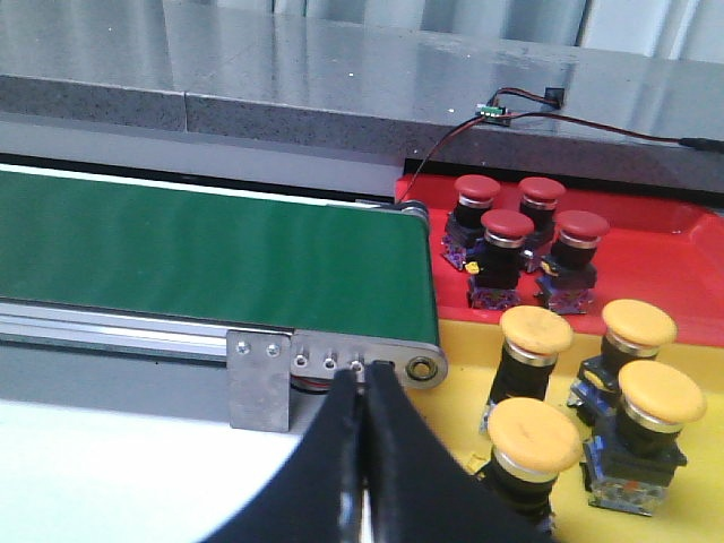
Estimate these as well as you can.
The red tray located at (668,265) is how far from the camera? Roughly 20.9 in
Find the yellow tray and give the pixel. (467,407)
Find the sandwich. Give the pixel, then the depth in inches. I don't see any sandwich in this image.
